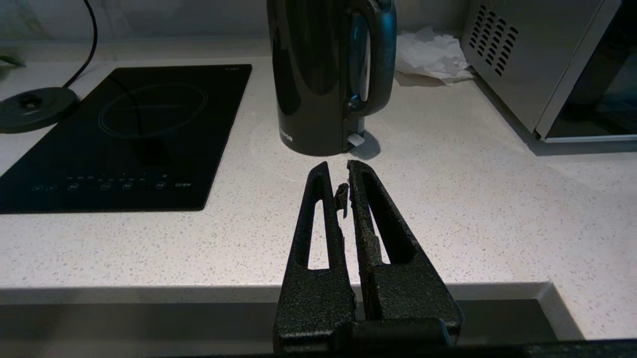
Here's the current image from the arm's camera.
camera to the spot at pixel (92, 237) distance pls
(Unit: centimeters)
34.7cm.
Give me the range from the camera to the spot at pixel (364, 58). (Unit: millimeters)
363mm.
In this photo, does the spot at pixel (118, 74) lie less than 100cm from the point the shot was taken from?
Yes.
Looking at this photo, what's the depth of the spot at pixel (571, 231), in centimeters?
34.4cm.
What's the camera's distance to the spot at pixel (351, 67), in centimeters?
36.1cm.
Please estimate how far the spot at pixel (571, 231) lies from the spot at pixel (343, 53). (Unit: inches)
12.4in.
